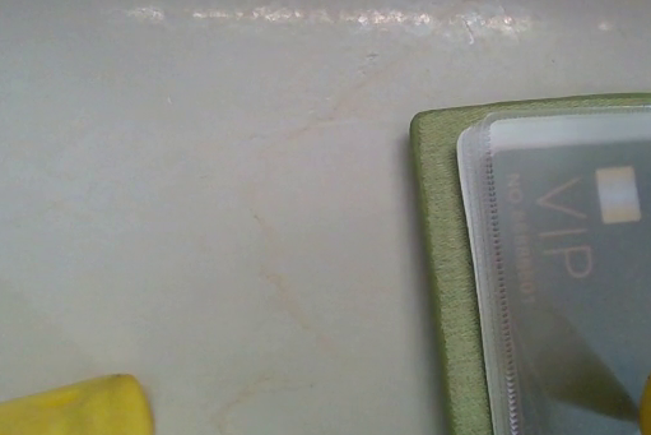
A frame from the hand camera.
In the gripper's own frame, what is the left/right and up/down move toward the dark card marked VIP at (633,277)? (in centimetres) Approximately 5 cm right and 2 cm up.
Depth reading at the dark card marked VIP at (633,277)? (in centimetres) Somewhere near 10 cm.
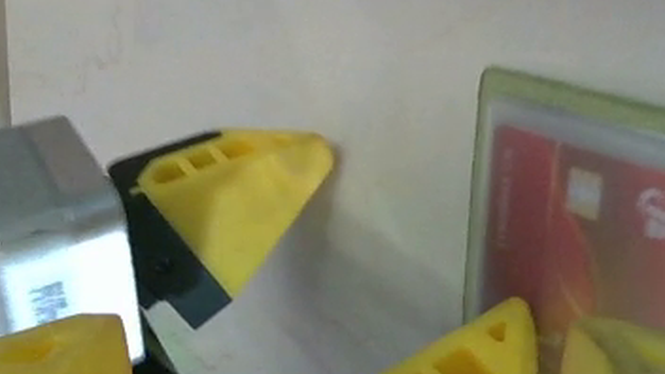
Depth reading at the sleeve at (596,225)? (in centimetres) Somewhere near 17 cm.
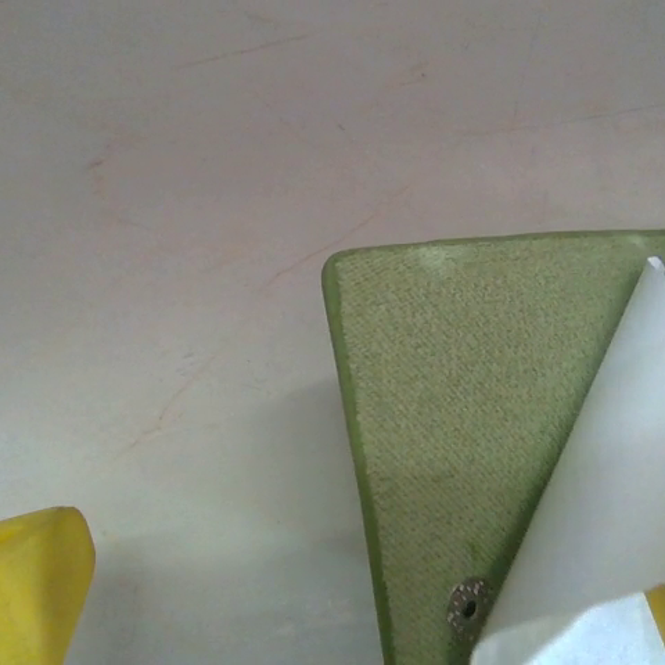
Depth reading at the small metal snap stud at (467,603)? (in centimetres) Somewhere near 10 cm.
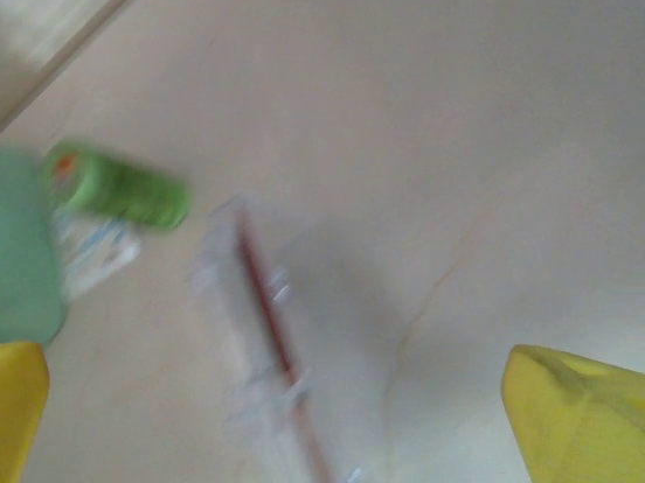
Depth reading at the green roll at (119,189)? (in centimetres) Somewhere near 32 cm.
